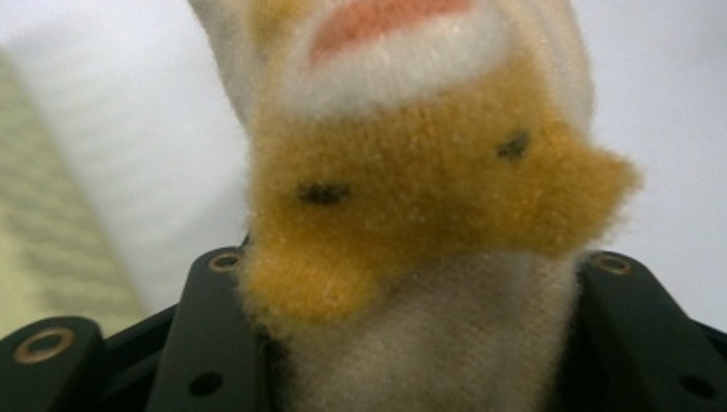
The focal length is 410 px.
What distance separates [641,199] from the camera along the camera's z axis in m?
0.213

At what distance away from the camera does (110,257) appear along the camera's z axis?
19.9cm

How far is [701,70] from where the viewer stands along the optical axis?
0.766 ft

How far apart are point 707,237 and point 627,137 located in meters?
0.065

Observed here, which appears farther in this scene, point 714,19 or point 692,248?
point 714,19

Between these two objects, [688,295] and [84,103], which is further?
[84,103]

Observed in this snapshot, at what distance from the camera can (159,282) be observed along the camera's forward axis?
19.8cm

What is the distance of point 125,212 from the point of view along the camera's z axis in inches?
8.17

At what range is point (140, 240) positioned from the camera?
8.02 inches

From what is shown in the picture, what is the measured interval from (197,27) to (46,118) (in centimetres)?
9.5

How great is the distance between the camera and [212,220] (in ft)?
0.680

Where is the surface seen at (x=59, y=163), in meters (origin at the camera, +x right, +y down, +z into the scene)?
(-0.156, -0.022, 0.211)

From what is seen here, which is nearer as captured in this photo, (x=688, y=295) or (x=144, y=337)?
(x=144, y=337)

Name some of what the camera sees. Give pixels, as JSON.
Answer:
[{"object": "glove", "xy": [423, 199]}]

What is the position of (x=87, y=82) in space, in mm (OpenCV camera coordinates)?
(-153, -69, 228)

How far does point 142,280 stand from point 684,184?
0.284m

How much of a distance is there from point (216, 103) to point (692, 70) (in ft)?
0.896

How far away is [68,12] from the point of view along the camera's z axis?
241 mm
